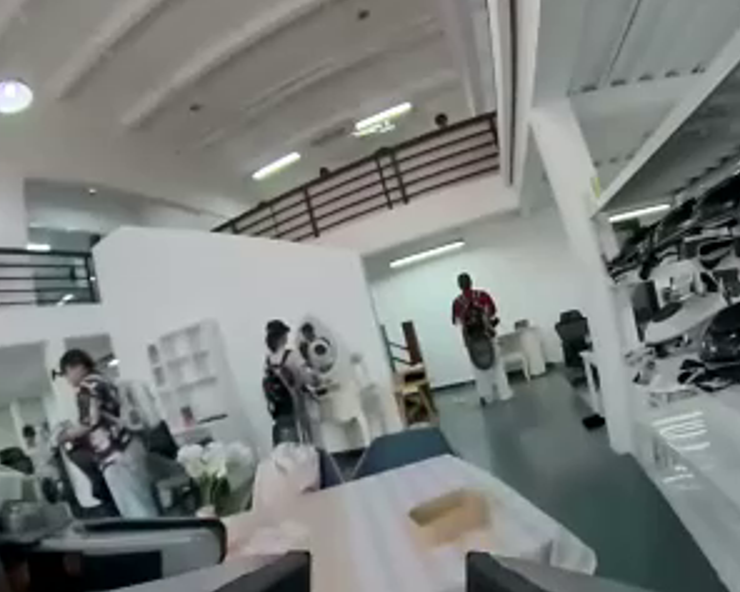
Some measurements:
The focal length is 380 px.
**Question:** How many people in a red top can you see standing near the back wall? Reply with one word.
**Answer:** One

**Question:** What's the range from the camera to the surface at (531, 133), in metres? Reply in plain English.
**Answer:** I'd say 2.8 metres.

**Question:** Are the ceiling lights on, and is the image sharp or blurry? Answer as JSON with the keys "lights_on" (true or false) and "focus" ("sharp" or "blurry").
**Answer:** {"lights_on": true, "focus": "blurry"}

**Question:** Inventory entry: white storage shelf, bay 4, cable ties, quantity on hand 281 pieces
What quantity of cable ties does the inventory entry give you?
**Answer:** The entry lists 281 pieces of cable ties on hand.

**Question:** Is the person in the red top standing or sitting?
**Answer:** The person in the red top is standing.

